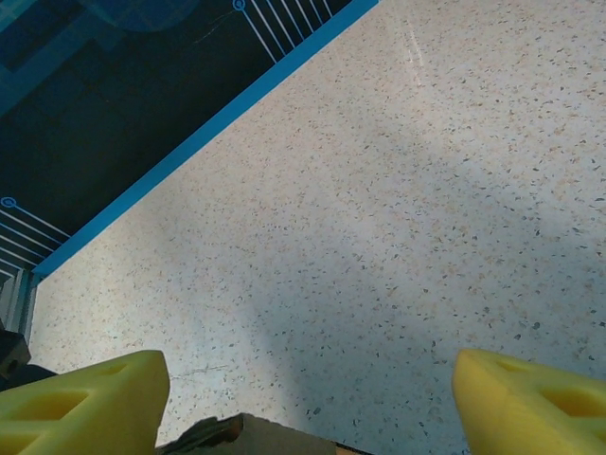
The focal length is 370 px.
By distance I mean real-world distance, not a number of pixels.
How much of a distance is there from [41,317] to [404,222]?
474 mm

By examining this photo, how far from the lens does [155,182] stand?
0.540 m

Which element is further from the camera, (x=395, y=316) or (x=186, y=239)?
(x=186, y=239)

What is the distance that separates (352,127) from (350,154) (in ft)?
0.131

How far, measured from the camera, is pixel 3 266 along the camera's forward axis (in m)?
0.572

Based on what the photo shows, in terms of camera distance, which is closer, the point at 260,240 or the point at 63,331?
the point at 260,240

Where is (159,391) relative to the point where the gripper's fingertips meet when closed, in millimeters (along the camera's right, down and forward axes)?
(-37, 4, -3)

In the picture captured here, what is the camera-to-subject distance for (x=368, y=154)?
1.140ft

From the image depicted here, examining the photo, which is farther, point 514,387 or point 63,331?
point 63,331

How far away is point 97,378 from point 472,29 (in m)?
0.438

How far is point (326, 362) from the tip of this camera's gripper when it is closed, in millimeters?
172

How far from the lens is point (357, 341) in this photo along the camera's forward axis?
252 mm

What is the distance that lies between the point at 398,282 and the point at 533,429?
0.202m

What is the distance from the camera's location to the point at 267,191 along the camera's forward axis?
390 millimetres

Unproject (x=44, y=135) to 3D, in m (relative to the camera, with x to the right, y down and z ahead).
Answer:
(-0.349, -0.129, 0.494)

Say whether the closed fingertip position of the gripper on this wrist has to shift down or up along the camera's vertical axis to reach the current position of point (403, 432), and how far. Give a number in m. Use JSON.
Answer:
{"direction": "down", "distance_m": 0.080}

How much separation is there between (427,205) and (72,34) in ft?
1.518

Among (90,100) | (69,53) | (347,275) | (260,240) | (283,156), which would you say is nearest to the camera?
(347,275)

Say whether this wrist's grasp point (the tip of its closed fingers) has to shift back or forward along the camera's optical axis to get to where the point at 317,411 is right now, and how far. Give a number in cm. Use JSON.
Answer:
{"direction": "forward", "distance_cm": 14.6}

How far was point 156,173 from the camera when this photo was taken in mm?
555

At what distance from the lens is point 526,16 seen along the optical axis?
13.67 inches

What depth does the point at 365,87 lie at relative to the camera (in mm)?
409

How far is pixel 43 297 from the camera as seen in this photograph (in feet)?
1.646

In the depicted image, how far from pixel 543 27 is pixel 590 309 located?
26.7 cm

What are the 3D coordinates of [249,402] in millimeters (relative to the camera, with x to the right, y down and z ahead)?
(-40, 123, 266)

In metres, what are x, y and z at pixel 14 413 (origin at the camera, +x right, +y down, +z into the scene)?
(-0.051, 0.032, 0.064)

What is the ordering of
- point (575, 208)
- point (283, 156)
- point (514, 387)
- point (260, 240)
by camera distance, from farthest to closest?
point (283, 156) > point (260, 240) > point (575, 208) > point (514, 387)
